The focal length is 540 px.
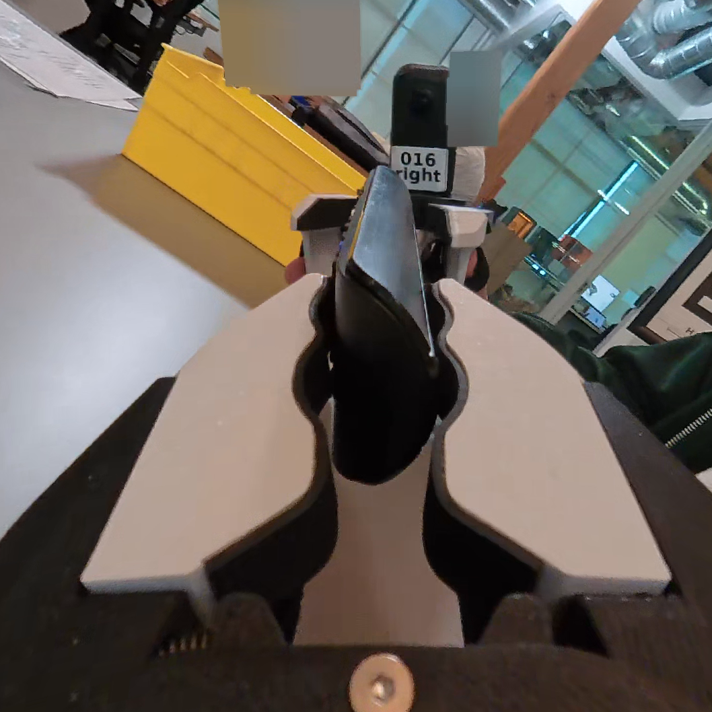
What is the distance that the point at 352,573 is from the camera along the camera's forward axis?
0.807 feet

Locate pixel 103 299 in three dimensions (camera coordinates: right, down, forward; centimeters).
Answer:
(-13.2, -3.1, 29.3)

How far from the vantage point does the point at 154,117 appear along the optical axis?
470 millimetres

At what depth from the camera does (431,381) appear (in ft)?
0.312

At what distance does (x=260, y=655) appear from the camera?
0.055 m

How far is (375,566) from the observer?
0.852 feet

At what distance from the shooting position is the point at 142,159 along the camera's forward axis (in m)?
0.490

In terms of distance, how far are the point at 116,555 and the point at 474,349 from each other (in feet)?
0.210

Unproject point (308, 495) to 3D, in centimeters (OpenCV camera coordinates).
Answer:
(-0.6, 1.8, 7.5)

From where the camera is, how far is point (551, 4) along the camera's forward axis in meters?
3.977

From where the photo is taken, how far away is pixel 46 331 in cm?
24.6

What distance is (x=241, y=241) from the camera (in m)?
0.513

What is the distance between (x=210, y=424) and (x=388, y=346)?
3.2 centimetres

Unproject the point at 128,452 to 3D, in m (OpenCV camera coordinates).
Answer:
(-0.033, 0.014, 0.083)
